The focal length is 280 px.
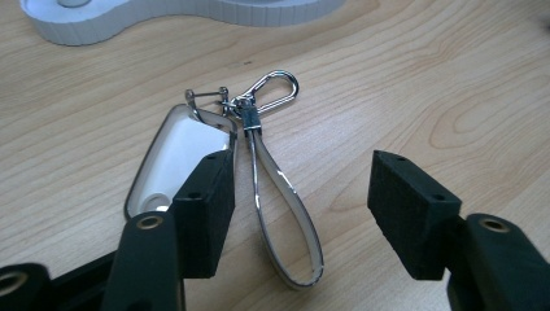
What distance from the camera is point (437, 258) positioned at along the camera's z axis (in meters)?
0.077

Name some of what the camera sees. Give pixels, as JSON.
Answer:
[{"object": "white key fob", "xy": [173, 156]}, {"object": "metal clip", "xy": [271, 91]}, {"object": "looped strap", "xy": [286, 207]}]
